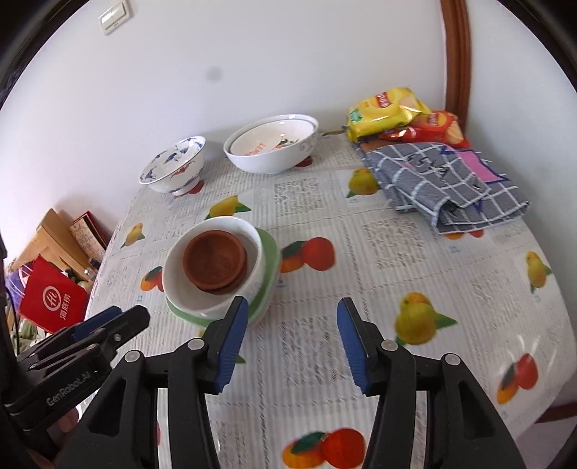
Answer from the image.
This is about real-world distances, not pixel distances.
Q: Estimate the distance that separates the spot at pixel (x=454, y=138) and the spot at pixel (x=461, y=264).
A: Just about 10.7 inches.
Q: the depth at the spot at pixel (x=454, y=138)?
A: It's roughly 12.6 inches from the lens.
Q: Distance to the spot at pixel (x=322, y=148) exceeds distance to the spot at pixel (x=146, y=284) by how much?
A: It's 5.3 inches farther away.
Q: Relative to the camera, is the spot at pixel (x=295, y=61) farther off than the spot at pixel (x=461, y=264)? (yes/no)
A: yes
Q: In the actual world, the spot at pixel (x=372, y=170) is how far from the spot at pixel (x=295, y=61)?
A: 12.6 inches or so.
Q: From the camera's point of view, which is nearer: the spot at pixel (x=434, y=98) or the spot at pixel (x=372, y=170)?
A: That would be the spot at pixel (x=372, y=170).
